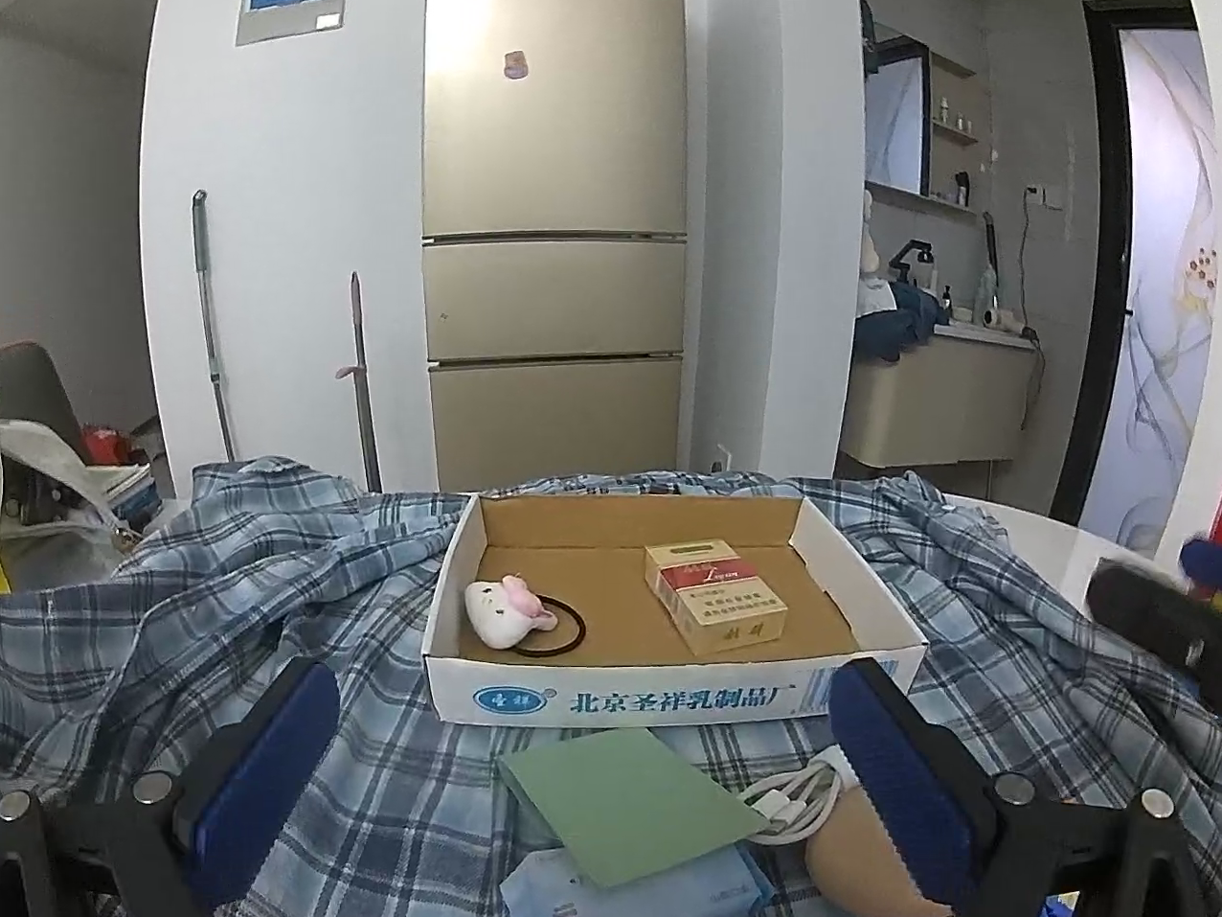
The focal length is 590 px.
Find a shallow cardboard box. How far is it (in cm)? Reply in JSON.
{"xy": [671, 699], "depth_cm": 24.8}
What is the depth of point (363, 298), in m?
1.497
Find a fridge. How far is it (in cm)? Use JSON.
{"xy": [552, 226], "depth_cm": 105.7}
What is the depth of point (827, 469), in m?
1.498
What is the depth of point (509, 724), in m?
0.252
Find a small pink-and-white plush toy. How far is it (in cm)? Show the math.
Pixel: (500, 610)
Opposite edges: (471, 624), (536, 595)
Span in the image = √((536 − 471)² + (624 − 595)²) = 71 px
Real span ≈ 3.8 cm
Distance from the camera = focal length × real span ÷ span in the image = 590 × 3.8 ÷ 71 = 31.6 cm
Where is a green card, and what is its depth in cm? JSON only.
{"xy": [634, 802], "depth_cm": 19.7}
